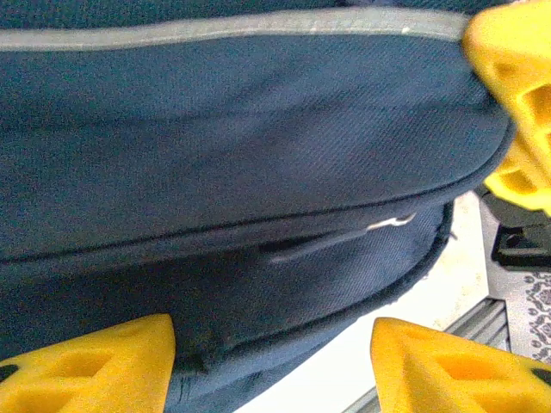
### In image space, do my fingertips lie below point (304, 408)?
no

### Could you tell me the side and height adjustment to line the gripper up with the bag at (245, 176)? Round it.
1 centimetre left and 4 centimetres up

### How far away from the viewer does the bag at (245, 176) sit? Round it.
about 8 centimetres

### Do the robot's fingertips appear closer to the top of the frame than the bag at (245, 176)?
no

